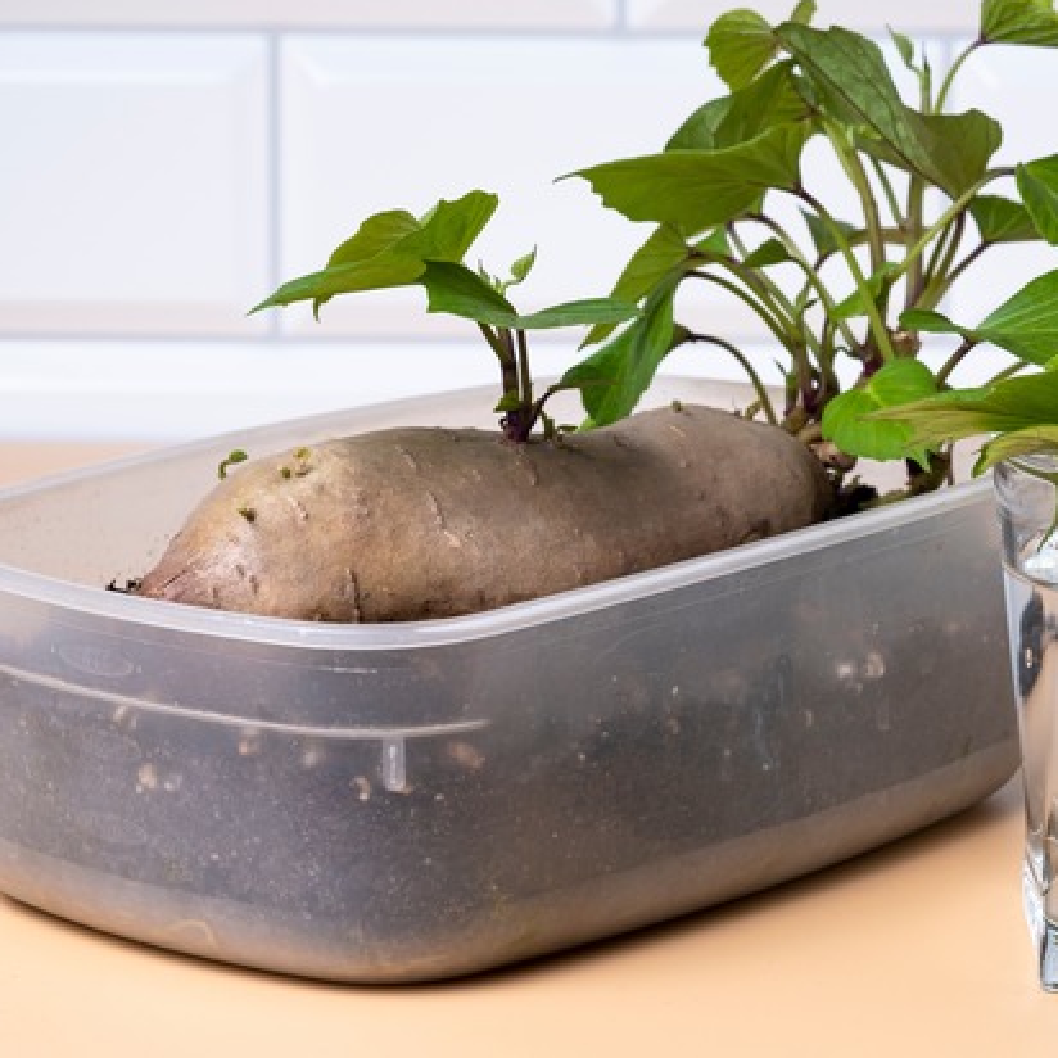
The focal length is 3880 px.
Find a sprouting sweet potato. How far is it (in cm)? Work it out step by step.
Position in the image: (484, 517)
Edge pixels: (134, 589), (823, 471)
Size in pixels = √((823 − 134)² + (589 − 471)²) = 699 px
True size ≈ 14.8 cm
Distance = focal length × true size ÷ size in pixels = 3880 × 14.8 ÷ 699 = 82.2 cm
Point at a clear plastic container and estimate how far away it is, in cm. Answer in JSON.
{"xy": [445, 728], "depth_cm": 76.6}
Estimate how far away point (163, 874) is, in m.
0.789
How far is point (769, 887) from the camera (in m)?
0.854
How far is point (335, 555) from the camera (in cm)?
80.4
